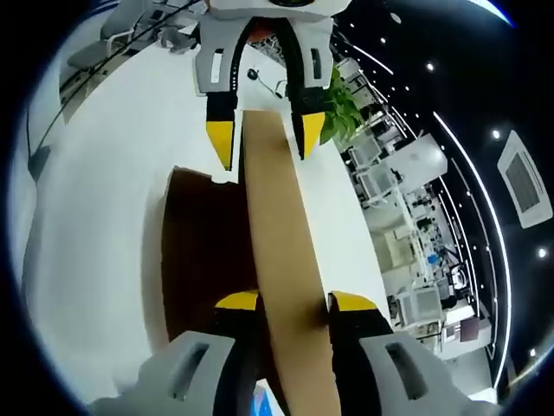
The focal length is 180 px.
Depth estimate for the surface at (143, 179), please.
It's 0.241 meters away.
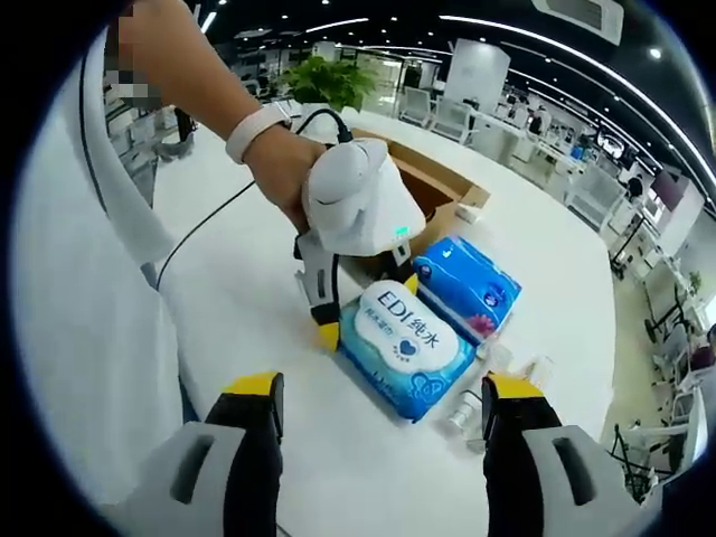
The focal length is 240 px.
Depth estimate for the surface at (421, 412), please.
It's 0.183 meters away.
